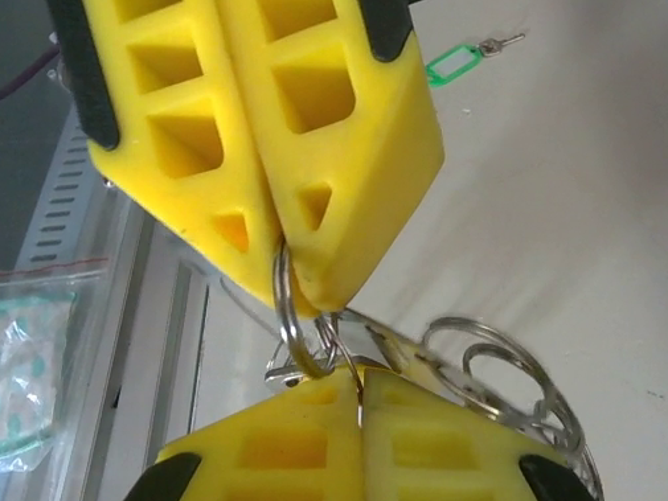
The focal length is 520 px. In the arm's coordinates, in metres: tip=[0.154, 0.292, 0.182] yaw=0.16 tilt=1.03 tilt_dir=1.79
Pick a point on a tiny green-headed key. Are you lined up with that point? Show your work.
Tiny green-headed key: at (458, 65)
Spot straight below the gripper: (395, 479)
Offset right in the picture ~ 0.054 m
Offset up in the picture ~ 0.265 m
Picture right, in the arm's axes = (cos(yaw), sin(yaw)) = (cos(0.16), sin(0.16)) = (0.987, 0.159)
Picture up, in the arm's axes = (-sin(yaw), cos(yaw)) = (-0.159, 0.987)
Move = offset right * picture right + offset up * picture up = 0.054 * (0.987, 0.159) + 0.265 * (-0.159, 0.987) = (0.011, 0.270) m
Goal = tip + move = (0.154, 0.292) + (0.011, 0.270) = (0.165, 0.562) m
Distance to move = sqrt(0.011**2 + 0.270**2) = 0.270 m
Lined up (within 0.02 m)? 0.270 >= 0.02, so no
